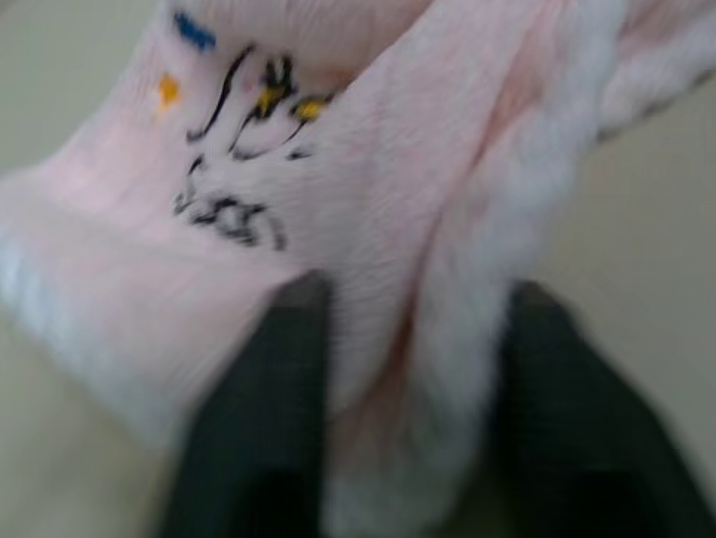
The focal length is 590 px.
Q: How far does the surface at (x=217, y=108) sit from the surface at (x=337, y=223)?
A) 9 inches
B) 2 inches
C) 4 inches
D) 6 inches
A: B
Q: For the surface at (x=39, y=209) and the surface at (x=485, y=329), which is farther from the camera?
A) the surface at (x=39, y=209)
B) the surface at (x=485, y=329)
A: A
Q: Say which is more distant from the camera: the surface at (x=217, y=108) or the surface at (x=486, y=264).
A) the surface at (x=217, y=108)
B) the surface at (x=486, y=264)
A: A
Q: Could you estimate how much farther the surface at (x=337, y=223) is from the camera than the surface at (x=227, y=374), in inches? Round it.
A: 1 inch
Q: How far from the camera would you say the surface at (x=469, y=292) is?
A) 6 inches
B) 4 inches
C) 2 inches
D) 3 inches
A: D
